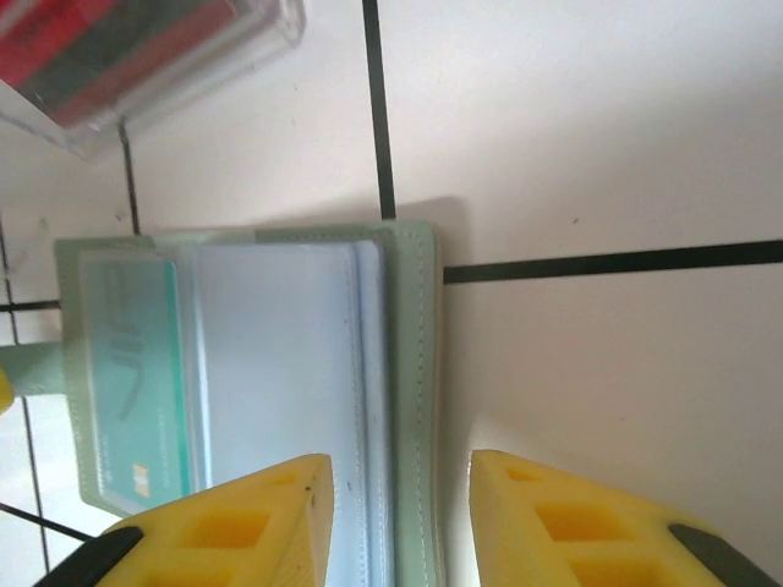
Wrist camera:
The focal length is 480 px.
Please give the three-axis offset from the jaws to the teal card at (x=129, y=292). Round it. 9 centimetres to the left / 0 centimetres up / 7 centimetres forward
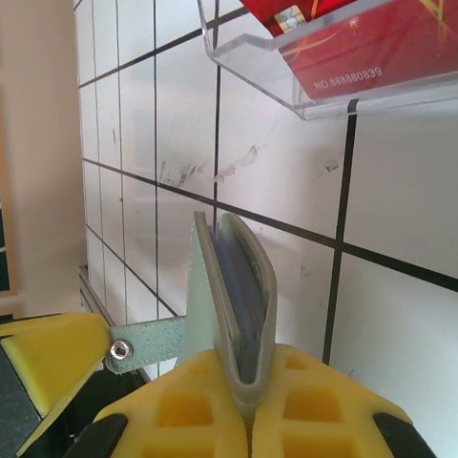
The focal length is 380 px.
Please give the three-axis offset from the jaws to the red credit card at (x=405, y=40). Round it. 4 centimetres to the right / 7 centimetres up / 4 centimetres forward
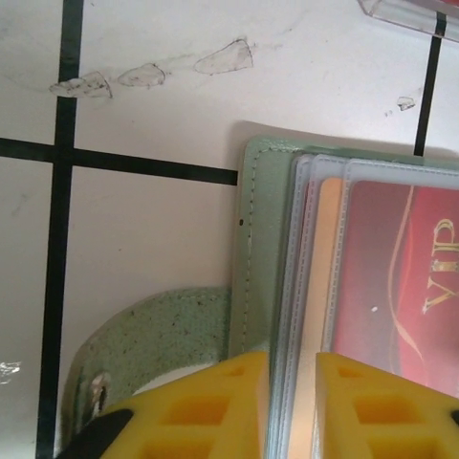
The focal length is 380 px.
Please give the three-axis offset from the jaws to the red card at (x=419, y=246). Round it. 4 centimetres to the right / 2 centimetres up / 4 centimetres forward
